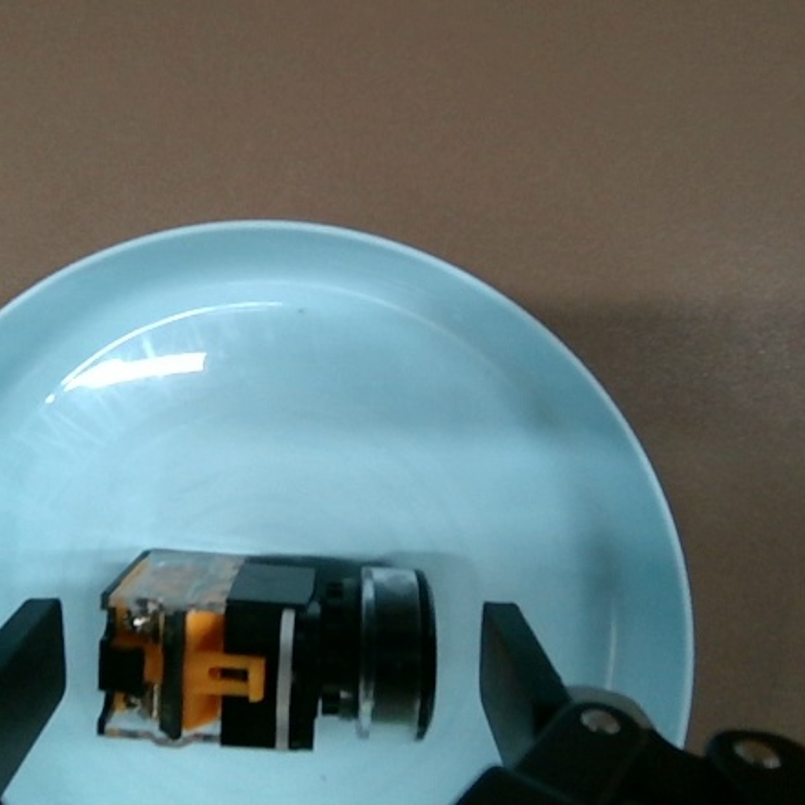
To move the orange switch @ (266, 652) farther from the middle of the picture, which way would it have to go, right or left?
left
Would the part of the light blue plate @ (273, 386) be in the half of this photo touching the neighbouring image if the neighbour went on the left?
yes
